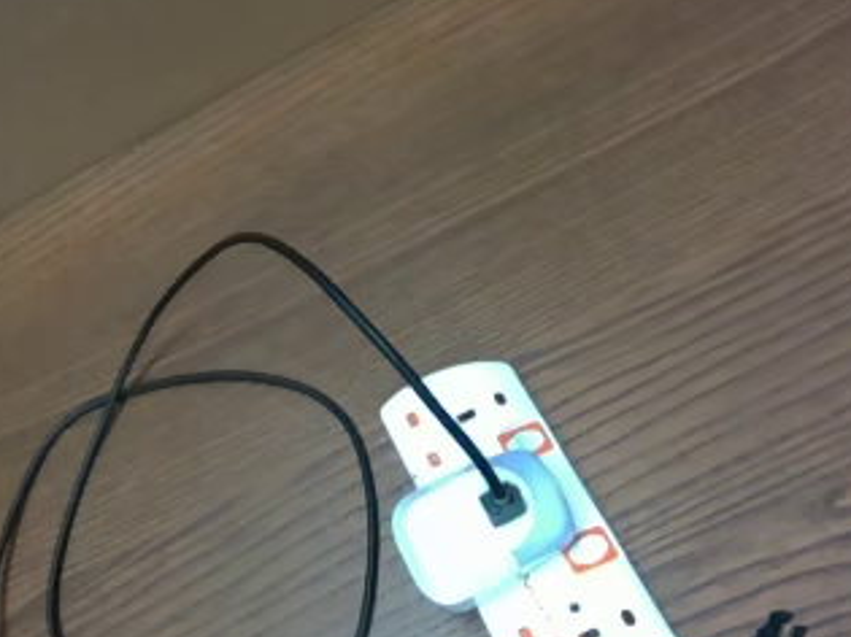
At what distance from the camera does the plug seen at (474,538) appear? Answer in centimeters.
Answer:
34.9 centimeters.
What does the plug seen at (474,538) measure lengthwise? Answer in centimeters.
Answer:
6.8 centimeters.
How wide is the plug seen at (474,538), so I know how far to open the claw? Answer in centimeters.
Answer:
4.8 centimeters.
